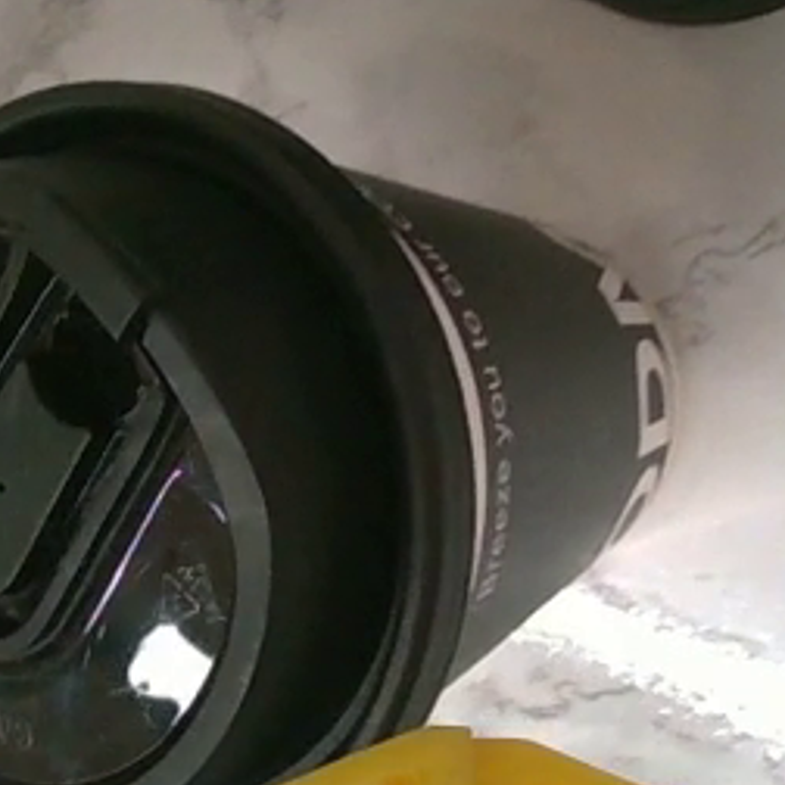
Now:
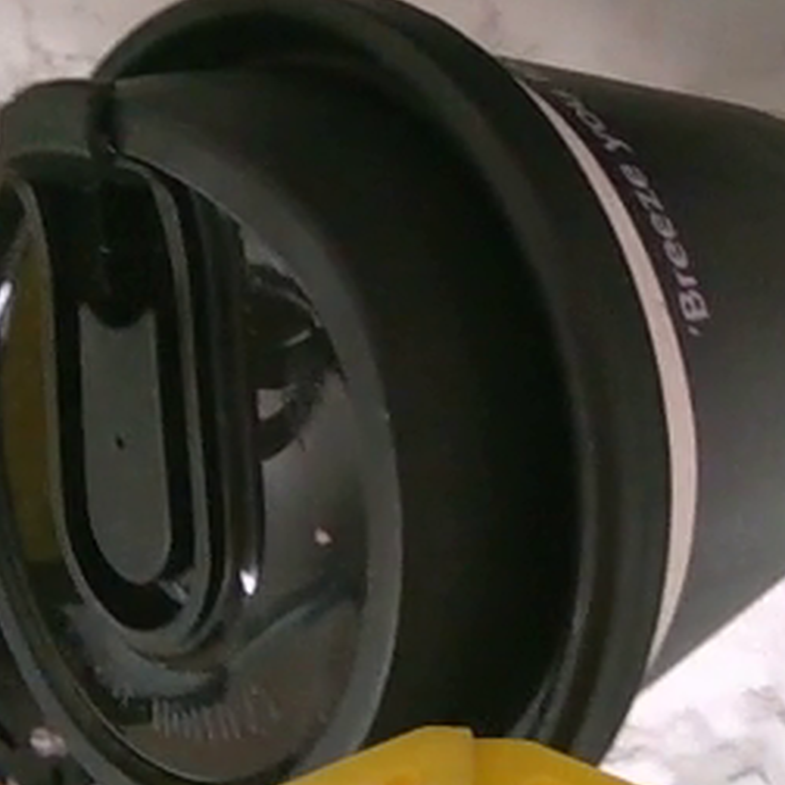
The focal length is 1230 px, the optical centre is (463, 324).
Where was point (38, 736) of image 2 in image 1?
out of view
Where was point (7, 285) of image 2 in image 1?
moved
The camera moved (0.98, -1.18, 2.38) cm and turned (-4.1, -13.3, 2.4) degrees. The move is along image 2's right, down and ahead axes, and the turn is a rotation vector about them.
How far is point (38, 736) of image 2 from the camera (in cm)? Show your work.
Same point in image 1: out of view, so can't triangulate
Depth ≈ 38.9 cm
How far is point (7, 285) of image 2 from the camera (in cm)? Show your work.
Same point in image 1: it moved, so can't triangulate
Depth ≈ 12.8 cm
